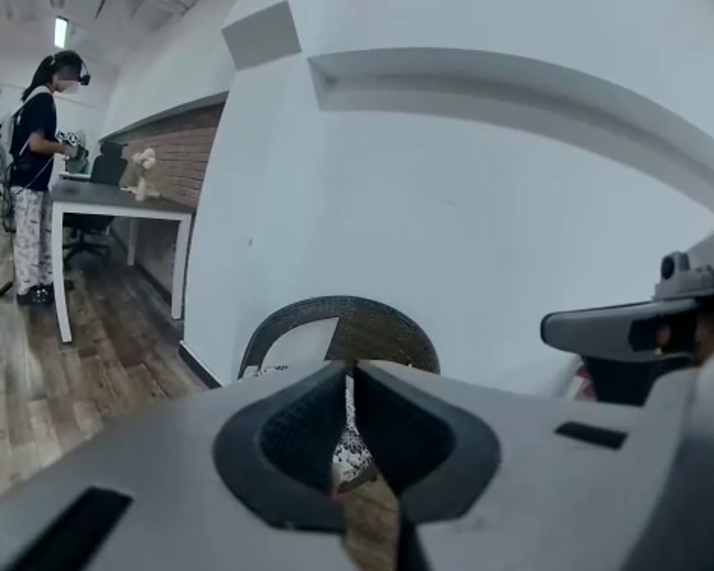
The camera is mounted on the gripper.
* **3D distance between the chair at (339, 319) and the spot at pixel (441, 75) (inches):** 36
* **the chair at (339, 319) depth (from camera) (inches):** 31
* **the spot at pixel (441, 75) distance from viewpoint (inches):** 22
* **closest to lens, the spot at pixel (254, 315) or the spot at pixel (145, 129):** spot at pixel (254, 315)
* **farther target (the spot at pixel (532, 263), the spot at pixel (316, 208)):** spot at pixel (316, 208)
